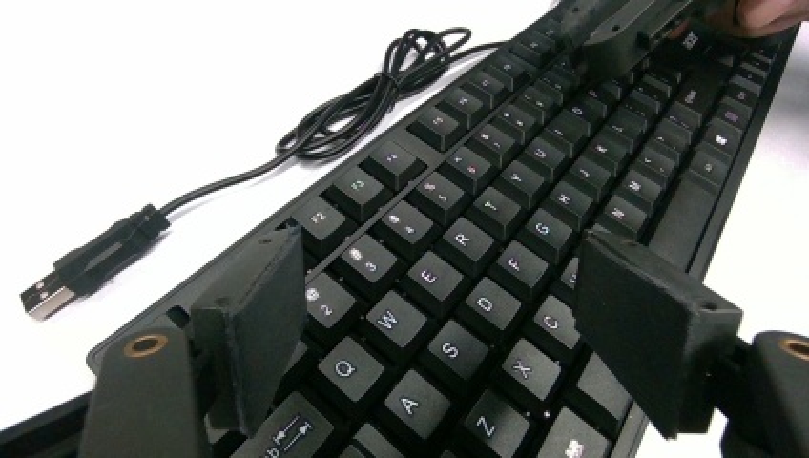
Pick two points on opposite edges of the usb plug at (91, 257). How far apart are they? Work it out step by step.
Real span ≈ 1.3 cm
Edges: (82, 246), (108, 280)
Apparent span = √((108 − 82)² + (280 − 246)²) = 43 px
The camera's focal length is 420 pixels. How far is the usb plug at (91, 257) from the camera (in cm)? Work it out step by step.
Distance from the camera = focal length × real span / apparent span = 420 × 1.3 / 43 = 12.7 cm
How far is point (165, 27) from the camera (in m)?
0.223
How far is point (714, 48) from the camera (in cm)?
24.3
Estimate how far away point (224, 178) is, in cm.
15.6
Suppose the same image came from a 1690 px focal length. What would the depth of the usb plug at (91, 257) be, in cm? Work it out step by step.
Distance from the camera = focal length × real span / apparent span = 1690 × 1.3 / 43 = 51.1 cm
